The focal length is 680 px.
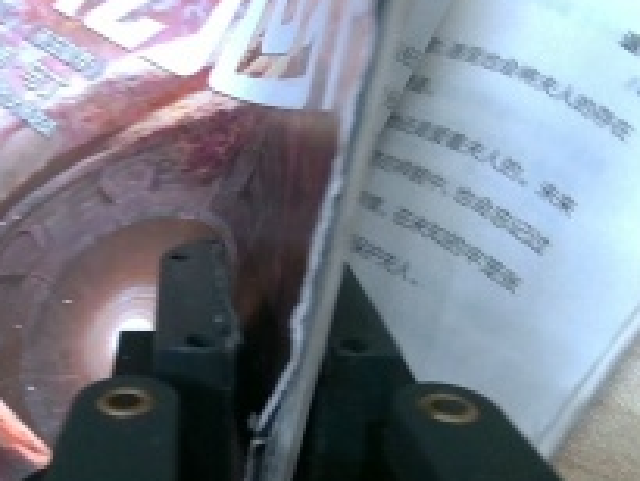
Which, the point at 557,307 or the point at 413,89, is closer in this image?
the point at 557,307

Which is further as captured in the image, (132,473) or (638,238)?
(638,238)

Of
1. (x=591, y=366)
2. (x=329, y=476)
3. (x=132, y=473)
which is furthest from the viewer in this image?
(x=591, y=366)

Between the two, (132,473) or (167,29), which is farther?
(167,29)

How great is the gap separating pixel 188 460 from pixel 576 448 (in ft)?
0.209

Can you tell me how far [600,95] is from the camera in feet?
0.440

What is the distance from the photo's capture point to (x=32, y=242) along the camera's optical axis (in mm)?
136

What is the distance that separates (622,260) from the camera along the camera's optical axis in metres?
0.121

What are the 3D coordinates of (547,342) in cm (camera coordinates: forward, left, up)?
(11.8, -3.6, -1.7)

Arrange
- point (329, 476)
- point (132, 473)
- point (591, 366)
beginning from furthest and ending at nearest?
point (591, 366), point (329, 476), point (132, 473)

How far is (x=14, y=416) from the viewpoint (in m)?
0.117

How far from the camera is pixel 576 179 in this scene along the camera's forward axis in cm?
12.8

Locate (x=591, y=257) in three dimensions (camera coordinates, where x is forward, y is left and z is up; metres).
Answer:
(0.122, -0.044, -0.003)

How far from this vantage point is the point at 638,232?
123 mm

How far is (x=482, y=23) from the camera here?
0.145 metres

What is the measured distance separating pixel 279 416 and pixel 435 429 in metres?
0.017

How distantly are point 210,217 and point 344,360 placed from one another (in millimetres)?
61

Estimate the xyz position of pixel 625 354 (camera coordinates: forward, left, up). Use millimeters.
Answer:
(115, -47, -18)

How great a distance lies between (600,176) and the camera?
128 millimetres

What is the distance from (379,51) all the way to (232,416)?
0.043 m

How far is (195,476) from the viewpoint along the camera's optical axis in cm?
7.7

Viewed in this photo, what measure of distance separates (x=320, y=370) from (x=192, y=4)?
108mm
